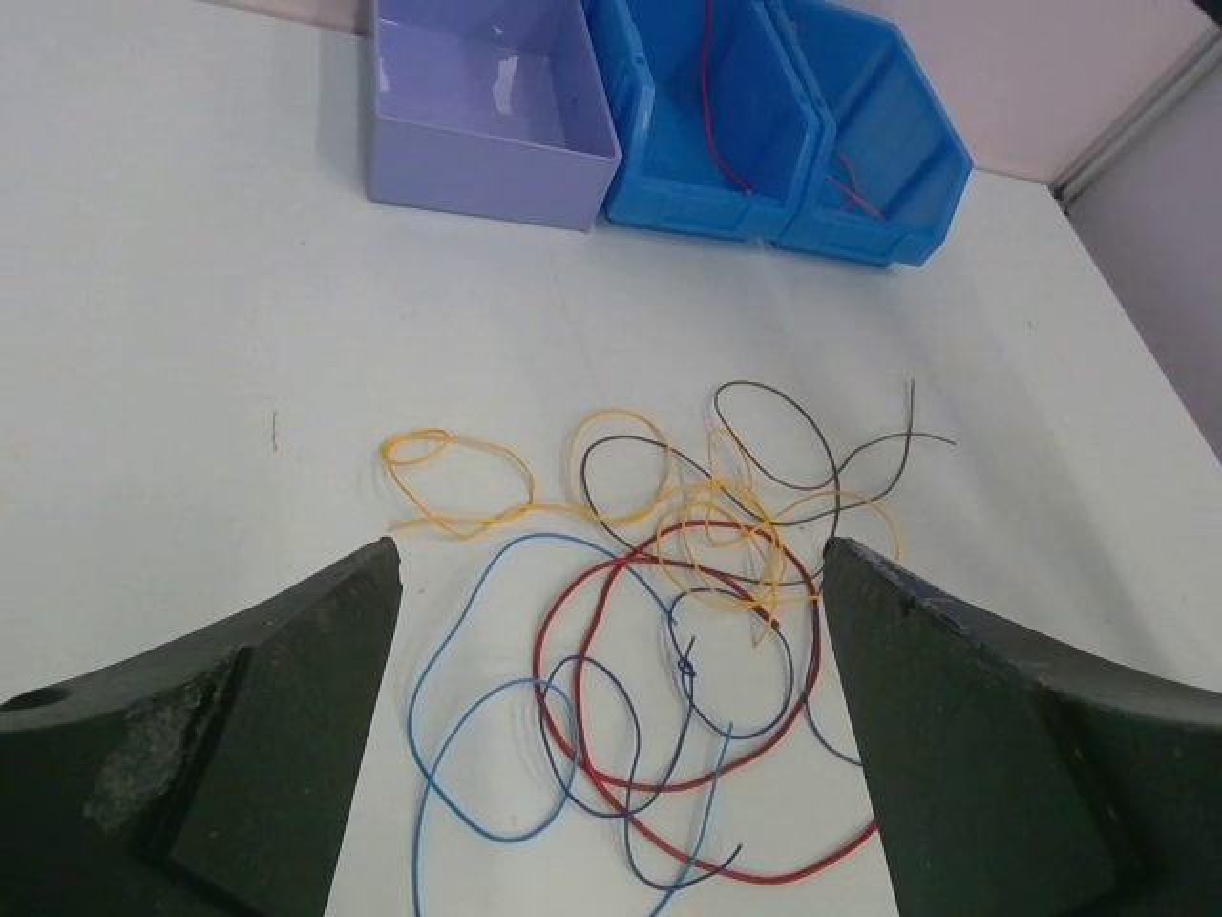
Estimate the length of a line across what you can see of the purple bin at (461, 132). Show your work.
Actual size ≈ 18.2 cm
Edge pixels: (375, 109), (609, 115)
Size in pixels = √((609 − 375)² + (115 − 109)²) = 234 px
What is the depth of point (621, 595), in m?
0.440
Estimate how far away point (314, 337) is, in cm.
45.5
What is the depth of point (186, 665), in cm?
8.4
